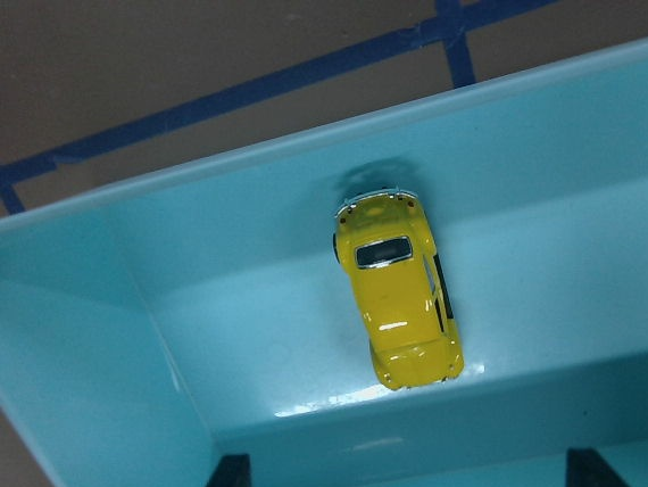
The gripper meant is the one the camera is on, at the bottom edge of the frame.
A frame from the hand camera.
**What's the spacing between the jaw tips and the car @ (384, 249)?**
10.0 centimeters

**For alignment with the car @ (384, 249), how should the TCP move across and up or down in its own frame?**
0.4 centimeters left and 5.9 centimeters up

